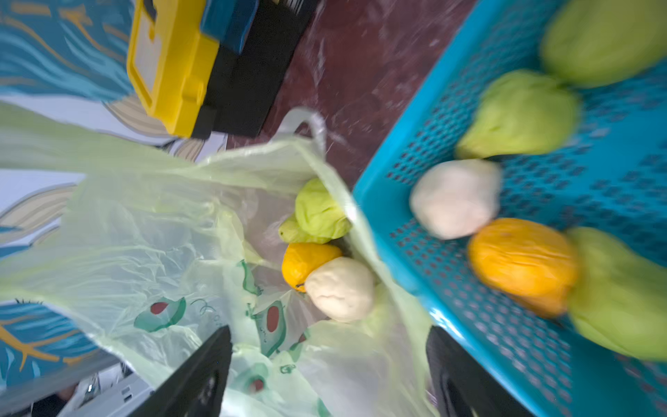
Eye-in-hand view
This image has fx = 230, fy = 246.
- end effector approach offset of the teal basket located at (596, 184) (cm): 13
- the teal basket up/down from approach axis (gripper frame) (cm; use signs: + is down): -1
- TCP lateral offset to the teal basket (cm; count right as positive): 23
